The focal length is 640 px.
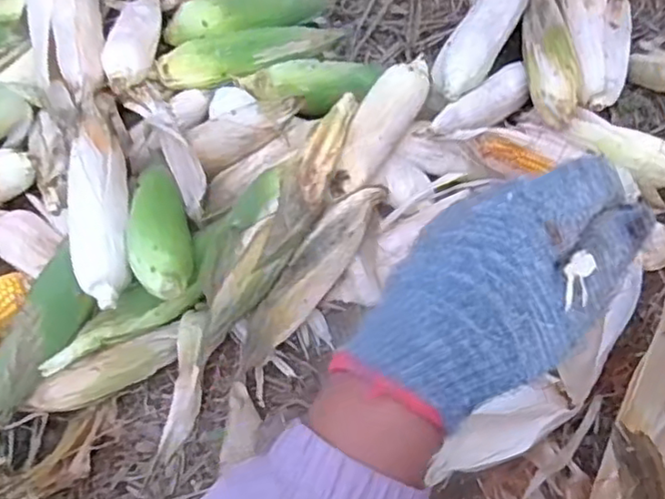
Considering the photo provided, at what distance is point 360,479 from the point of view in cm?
22.9

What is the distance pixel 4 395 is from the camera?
2.683 ft

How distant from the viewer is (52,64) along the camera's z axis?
99.6 cm

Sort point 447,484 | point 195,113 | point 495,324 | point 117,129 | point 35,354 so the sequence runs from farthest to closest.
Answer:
point 195,113, point 117,129, point 35,354, point 447,484, point 495,324

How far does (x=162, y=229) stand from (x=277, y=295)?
0.149m

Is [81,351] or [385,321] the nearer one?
[385,321]

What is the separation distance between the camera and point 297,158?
785mm

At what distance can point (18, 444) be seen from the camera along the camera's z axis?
0.838 m

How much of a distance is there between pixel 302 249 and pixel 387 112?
0.213m

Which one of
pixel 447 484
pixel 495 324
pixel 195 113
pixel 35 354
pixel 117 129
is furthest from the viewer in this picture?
pixel 195 113

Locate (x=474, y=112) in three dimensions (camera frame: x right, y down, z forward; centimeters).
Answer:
(18.7, -17.6, 83.9)

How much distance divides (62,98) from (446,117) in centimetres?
50.8

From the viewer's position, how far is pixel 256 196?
77.6 centimetres

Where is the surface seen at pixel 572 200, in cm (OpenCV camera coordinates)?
(10.0, -2.0, 25.9)

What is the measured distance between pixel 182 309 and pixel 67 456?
0.215 meters

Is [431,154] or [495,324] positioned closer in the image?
[495,324]

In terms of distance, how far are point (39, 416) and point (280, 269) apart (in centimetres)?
37.5

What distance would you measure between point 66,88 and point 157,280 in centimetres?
36.6

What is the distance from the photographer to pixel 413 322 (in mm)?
247

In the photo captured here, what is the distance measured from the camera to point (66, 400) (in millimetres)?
832

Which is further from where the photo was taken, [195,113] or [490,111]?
[195,113]

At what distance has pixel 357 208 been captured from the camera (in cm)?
79.6

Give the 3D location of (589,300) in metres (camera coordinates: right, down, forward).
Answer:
(0.105, 0.020, 0.247)
